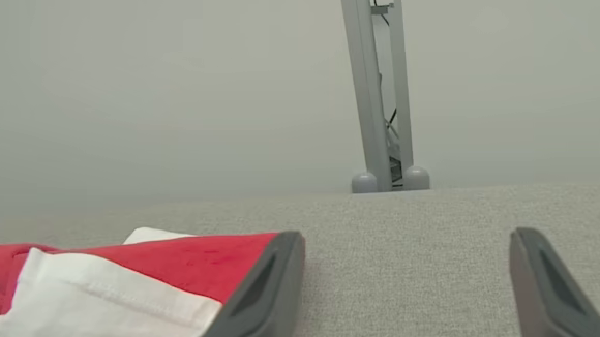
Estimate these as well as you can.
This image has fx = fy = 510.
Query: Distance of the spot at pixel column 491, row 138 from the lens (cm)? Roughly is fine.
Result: 69cm
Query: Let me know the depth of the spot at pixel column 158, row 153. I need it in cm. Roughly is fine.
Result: 79cm
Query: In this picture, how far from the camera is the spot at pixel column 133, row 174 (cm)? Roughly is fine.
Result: 82cm
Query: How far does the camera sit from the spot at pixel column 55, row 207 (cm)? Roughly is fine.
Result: 87cm
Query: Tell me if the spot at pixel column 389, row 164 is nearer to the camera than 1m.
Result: yes
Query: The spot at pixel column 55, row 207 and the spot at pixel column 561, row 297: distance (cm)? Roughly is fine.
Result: 89cm
